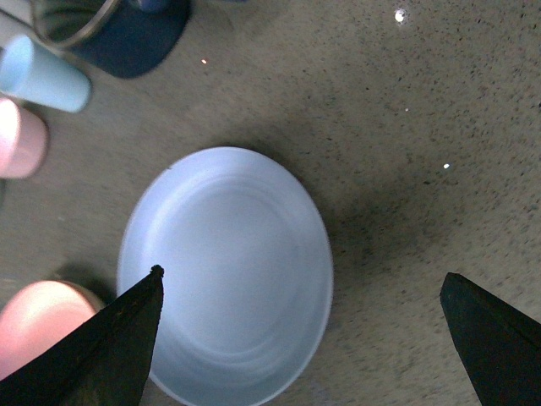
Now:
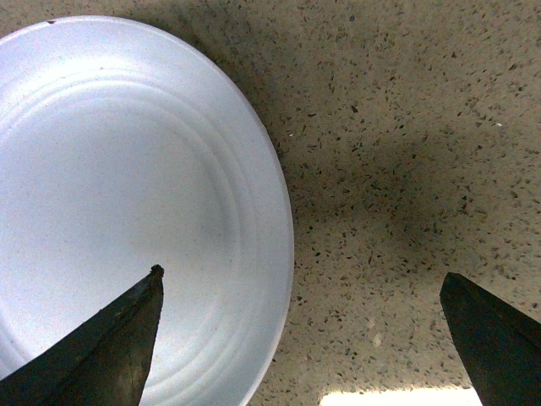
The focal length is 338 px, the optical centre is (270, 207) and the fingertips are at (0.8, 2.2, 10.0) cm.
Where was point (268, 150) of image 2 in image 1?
[295, 181]
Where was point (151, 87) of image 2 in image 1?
[224, 177]
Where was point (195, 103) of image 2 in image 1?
[249, 174]
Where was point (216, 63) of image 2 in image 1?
[253, 151]
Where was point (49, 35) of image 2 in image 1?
[170, 176]
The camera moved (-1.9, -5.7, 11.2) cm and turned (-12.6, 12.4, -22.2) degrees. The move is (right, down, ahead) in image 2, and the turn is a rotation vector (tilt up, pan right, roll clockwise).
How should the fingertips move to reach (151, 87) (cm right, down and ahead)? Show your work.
In image 1: (224, 177)
Lens distortion: small
Corrected for the turn = (224, 177) rotated by (12.6, -12.4, 22.2) degrees = (175, 65)
Disparity in x = 175 − 151 = 24 px
Pixels from centre = 175 − 270 = -95 px
Depth = (focal length × move right − pixels from centre × move ahead) ÷ disparity = (338 × (-1.9) − (-95) × 11.2) ÷ 24 = (-642.2 − (-1064)) ÷ 24 = 421.8 ÷ 24 = 17.6 cm
Right of the camera = (x − centre x) × depth ÷ focal length = (151 − 270) × 17.6 ÷ 338 = -6.2 cm
Down from the camera = (y − centre y) × depth ÷ focal length = (87 − 207) × 17.6 ÷ 338 = -6.2 cm
Offset = (right, down, depth) − fingertips = (-6.2, -6.2, 17.6) − (0.8, 2.2, 10.0) = (-7.0, -8.4, 7.6) cm
Would closing now pinch that exact spot? no
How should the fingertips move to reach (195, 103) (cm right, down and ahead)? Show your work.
In image 1: (249, 174)
Lens distortion: small
Corrected for the turn = (249, 174) rotated by (12.6, -12.4, 22.2) degrees = (203, 74)
Disparity in y = 74 − 103 = -29 px
Pixels from centre = 74 − 207 = -133 px
Depth = (focal length × move down − pixels from centre × move ahead) ÷ disparity = (338 × (-5.7) − (-133) × 11.2) ÷ (-29) = (-1926.6 − (-1489.6)) ÷ (-29) = -437 ÷ (-29) = 15.1 cm
Right of the camera = (x − centre x) × depth ÷ focal length = (195 − 270) × 15.1 ÷ 338 = -3.4 cm
Down from the camera = (y − centre y) × depth ÷ focal length = (103 − 207) × 15.1 ÷ 338 = -4.6 cm
Offset = (right, down, depth) − fingertips = (-3.4, -4.6, 15.1) − (0.8, 2.2, 10.0) = (-4.2, -6.8, 5.1) cm
Would closing now pinch that exact spot? no
